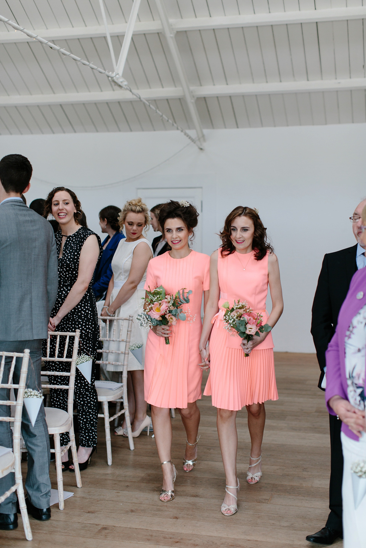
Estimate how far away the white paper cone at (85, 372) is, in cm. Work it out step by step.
Opposite edges: (91, 359), (89, 383)
Physical span ≈ 16.4 cm
Apparent span = √((91 − 89)² + (383 − 359)²) = 24 px
Focal length ≈ 500 px
Distance from the camera = focal length × physical span ÷ apparent span = 500 × 16.4 ÷ 24 = 341.7 cm
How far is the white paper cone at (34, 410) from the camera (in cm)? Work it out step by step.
Opposite edges: (33, 397), (33, 427)
Physical span ≈ 15.4 cm
Apparent span = 427 − 397 = 30 px
Distance from the camera = focal length × physical span ÷ apparent span = 500 × 15.4 ÷ 30 = 256.7 cm
